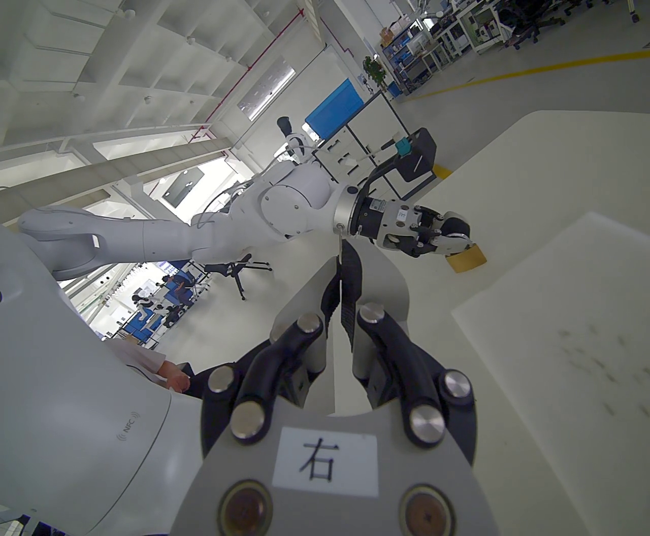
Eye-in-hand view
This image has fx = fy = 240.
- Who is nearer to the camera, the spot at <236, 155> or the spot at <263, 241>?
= spot at <263, 241>
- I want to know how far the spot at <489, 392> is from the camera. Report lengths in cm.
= 22.1
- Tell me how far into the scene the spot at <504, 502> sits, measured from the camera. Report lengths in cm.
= 16.0
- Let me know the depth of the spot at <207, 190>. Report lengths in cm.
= 507.7
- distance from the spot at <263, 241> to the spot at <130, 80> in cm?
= 453.9
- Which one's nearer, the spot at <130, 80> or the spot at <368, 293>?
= spot at <368, 293>
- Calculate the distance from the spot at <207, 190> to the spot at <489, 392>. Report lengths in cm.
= 573.8
